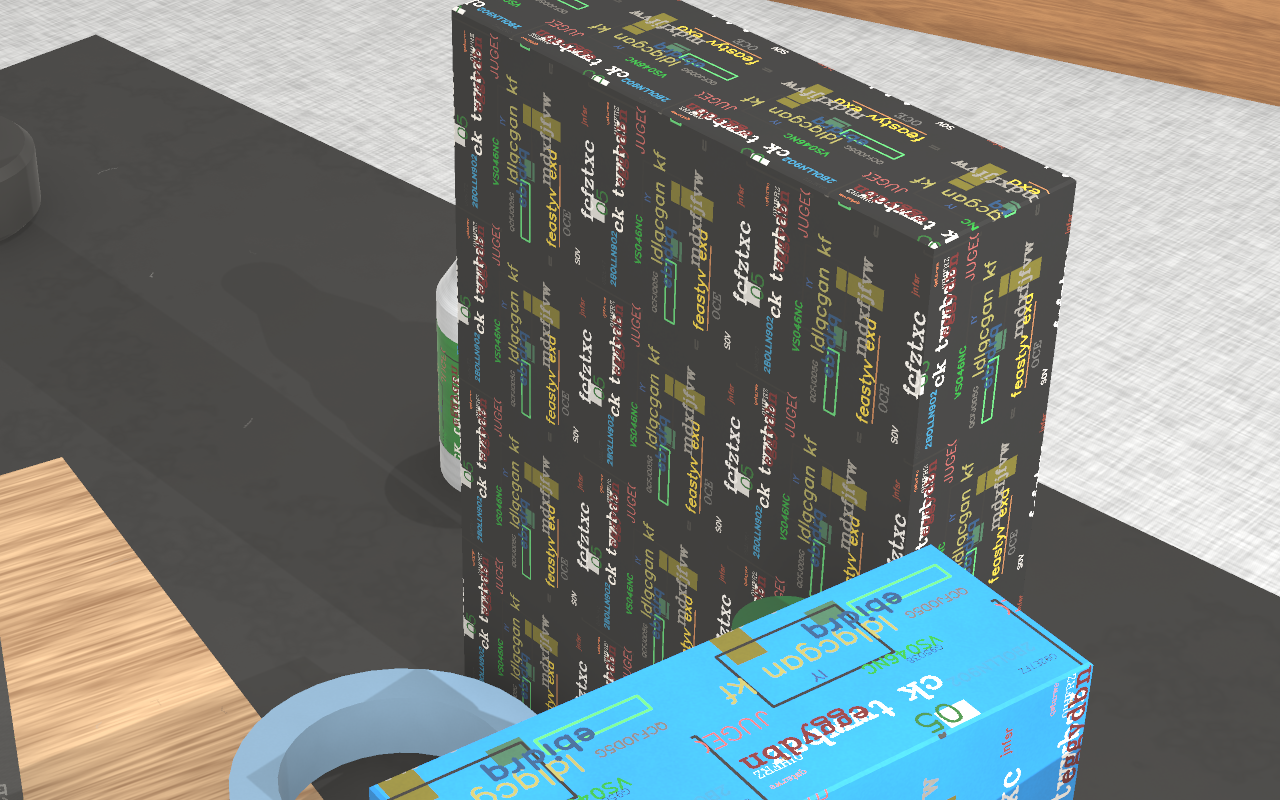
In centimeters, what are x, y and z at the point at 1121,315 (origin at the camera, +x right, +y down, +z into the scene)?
(47.4, -8.3, 248.4)

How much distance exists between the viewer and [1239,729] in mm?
878

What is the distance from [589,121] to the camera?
0.715 m

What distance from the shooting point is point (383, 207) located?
1.184 meters

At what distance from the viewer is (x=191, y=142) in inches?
48.64

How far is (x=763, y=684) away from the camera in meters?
0.588

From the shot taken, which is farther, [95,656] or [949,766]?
[95,656]

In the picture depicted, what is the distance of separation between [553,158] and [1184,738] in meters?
0.316

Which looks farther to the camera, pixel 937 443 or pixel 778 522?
pixel 778 522

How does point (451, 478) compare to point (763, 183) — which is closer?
point (763, 183)

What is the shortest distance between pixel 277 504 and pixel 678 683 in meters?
0.419

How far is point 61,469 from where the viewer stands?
99.5cm

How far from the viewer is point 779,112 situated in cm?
69.0

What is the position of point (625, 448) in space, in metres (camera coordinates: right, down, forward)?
(-0.004, 0.015, 0.759)

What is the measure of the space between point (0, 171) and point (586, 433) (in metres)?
0.465

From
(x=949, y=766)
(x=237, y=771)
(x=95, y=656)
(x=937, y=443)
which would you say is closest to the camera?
(x=949, y=766)

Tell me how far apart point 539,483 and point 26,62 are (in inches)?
24.21

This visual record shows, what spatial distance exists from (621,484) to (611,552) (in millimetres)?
28

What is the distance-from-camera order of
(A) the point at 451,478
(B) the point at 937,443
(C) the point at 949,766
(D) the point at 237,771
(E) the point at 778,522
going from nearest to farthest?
1. (C) the point at 949,766
2. (B) the point at 937,443
3. (E) the point at 778,522
4. (D) the point at 237,771
5. (A) the point at 451,478

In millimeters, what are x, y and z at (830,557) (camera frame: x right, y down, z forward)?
(53, 44, 705)

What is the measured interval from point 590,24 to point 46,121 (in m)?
0.587

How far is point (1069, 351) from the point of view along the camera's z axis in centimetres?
242.4

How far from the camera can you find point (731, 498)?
729mm
